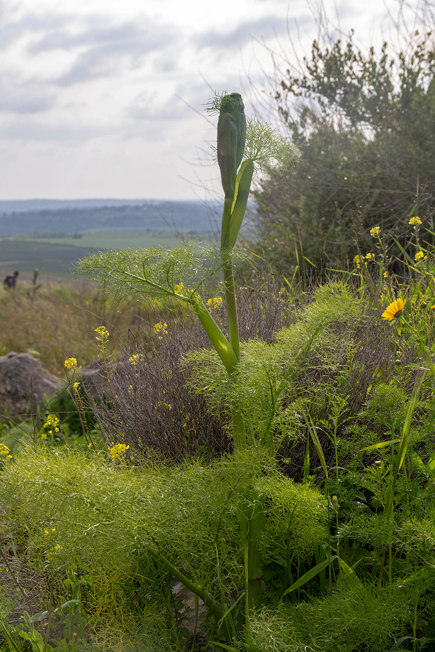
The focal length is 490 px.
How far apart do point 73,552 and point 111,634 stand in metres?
0.35

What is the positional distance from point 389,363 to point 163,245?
50.6 inches

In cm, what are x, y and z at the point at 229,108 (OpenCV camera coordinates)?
(3, -65, 145)

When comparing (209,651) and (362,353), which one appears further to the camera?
(362,353)

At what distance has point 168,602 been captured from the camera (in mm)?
1613

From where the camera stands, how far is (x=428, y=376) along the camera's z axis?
2035mm

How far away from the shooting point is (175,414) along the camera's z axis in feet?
7.40

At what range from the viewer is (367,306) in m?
2.20

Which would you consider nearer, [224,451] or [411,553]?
[411,553]

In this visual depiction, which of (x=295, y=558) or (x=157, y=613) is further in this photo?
(x=295, y=558)

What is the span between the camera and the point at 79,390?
3.55 metres

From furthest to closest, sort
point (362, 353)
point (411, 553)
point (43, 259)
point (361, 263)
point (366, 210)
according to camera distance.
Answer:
point (43, 259), point (366, 210), point (361, 263), point (362, 353), point (411, 553)

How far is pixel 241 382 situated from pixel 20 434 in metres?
3.21

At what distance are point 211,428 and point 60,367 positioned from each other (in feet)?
17.2

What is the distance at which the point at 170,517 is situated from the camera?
134cm

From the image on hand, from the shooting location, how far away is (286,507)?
1.47 meters

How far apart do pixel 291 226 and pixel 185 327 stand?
3679mm

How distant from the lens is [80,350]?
713 centimetres

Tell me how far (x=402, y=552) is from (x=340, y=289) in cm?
98

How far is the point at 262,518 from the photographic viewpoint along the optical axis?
4.91ft

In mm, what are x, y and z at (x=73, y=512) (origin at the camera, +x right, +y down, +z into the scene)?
(-408, 529, 1380)

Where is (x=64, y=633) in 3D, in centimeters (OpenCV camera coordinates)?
(-51, 104, 163)

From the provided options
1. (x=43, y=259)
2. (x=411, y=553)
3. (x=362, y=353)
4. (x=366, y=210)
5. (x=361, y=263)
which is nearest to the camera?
(x=411, y=553)
